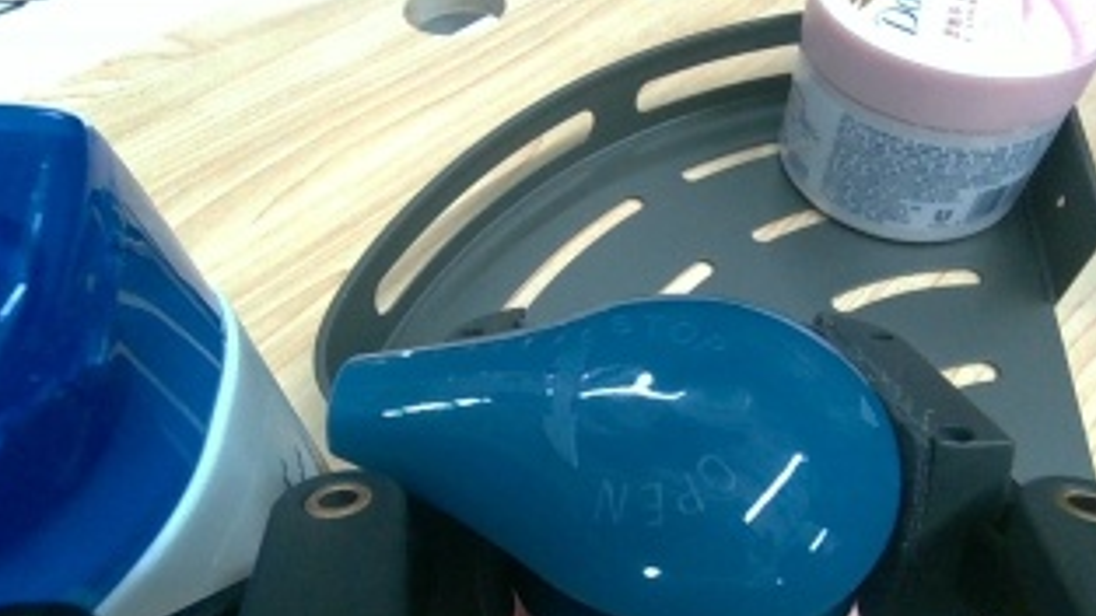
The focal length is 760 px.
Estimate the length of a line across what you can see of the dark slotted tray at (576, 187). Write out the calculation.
Physical size ~ 21.3 cm
Opposite edges: (433, 184), (1079, 268)
Apparent size = sqrt((1079 - 433)**2 + (268 - 184)**2) = 651 px
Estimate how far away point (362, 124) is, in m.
0.319
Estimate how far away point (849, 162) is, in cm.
26.0
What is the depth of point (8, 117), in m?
0.060
